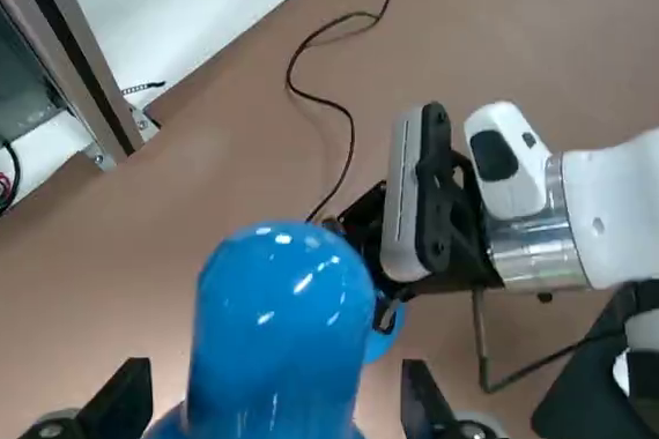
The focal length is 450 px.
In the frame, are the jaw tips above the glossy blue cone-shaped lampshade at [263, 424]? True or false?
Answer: True.
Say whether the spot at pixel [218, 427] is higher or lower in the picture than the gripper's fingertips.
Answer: Lower.
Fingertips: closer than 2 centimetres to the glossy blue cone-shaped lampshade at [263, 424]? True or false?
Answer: False.
